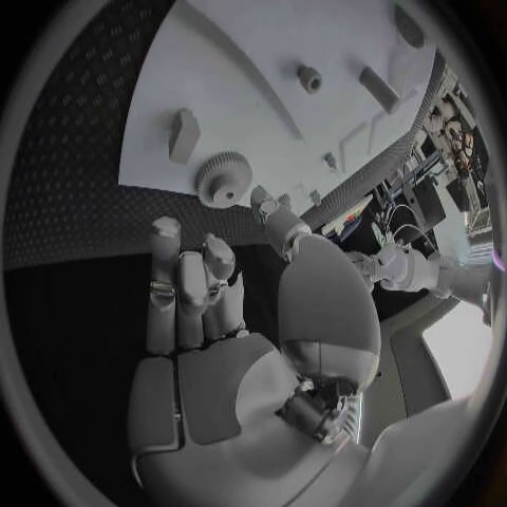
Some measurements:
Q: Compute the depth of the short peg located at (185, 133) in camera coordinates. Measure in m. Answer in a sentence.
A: Relative to the camera, the short peg located at (185, 133) sits at a depth of 0.063m.
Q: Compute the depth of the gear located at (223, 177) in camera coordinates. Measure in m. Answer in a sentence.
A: Relative to the camera, the gear located at (223, 177) sits at a depth of 0.122m.
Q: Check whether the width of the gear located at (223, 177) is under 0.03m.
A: no
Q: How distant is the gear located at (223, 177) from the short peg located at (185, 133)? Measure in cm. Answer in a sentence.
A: Between the short peg located at (185, 133) and the gear located at (223, 177), the distance is 6.0cm.
